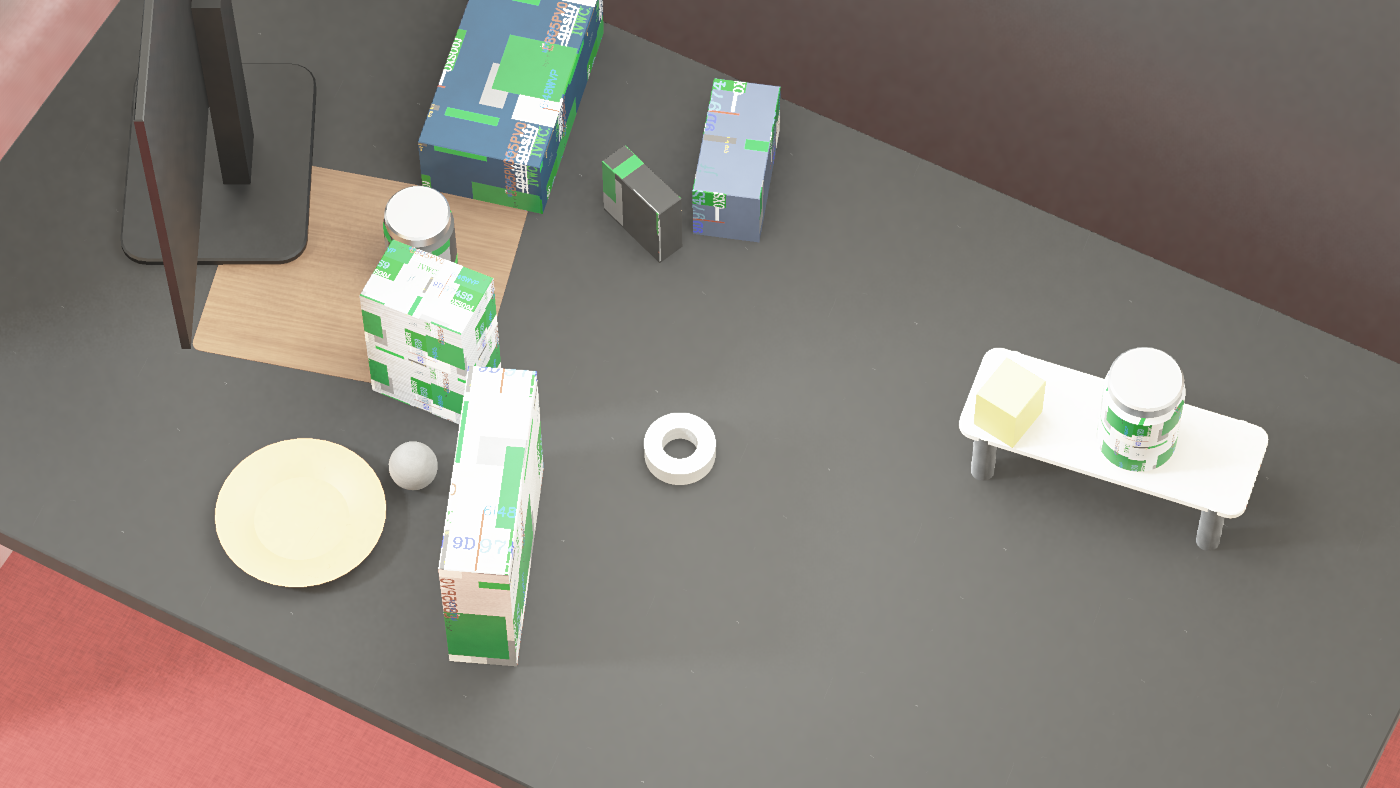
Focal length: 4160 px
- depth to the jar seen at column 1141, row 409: 11.5 feet.
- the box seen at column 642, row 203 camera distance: 12.2 feet.
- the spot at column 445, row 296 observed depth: 11.7 feet.
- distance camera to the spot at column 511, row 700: 11.6 feet.
